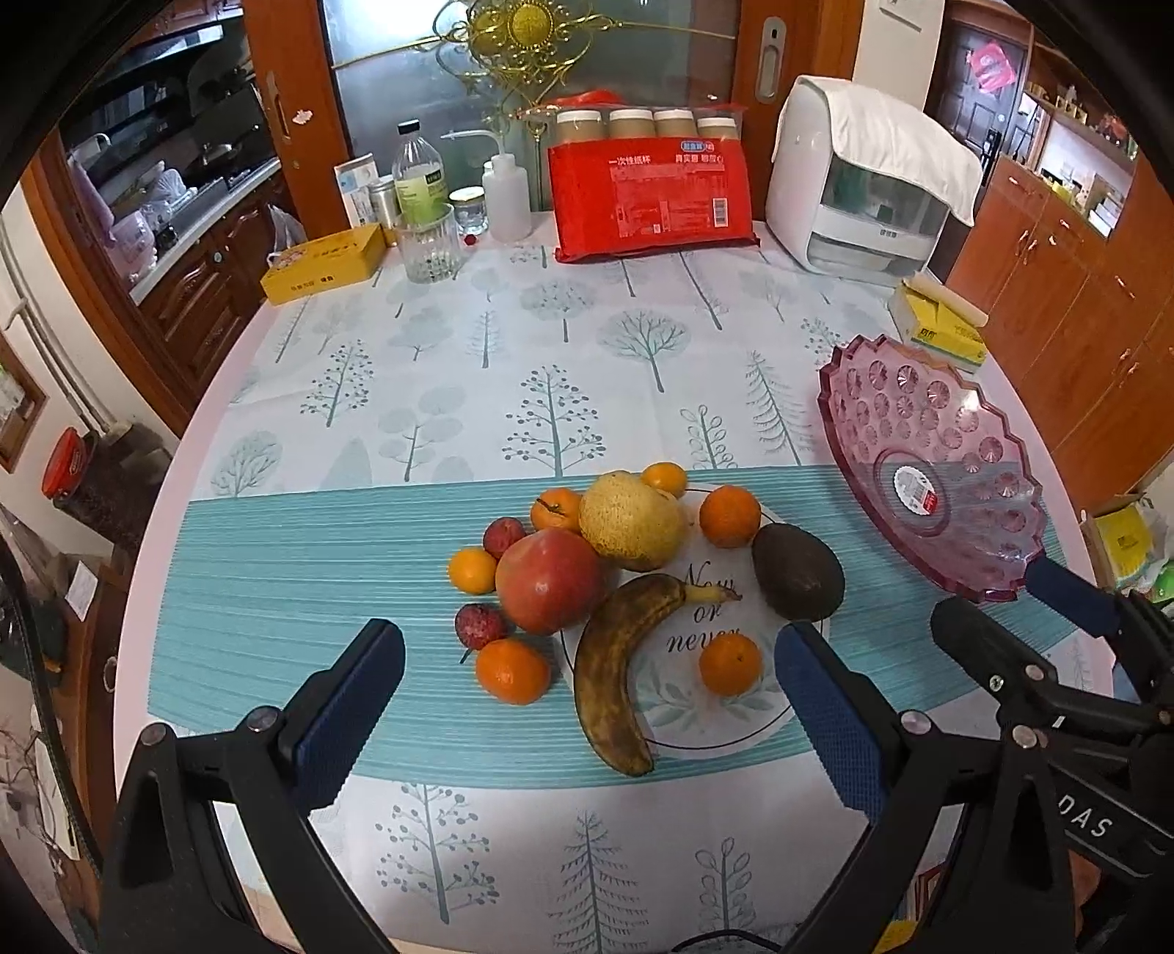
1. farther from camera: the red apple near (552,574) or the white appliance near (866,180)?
Looks like the white appliance.
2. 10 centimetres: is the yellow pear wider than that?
no
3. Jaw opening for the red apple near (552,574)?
I'd estimate 6.4 centimetres.
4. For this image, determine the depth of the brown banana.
That's 27.6 centimetres.
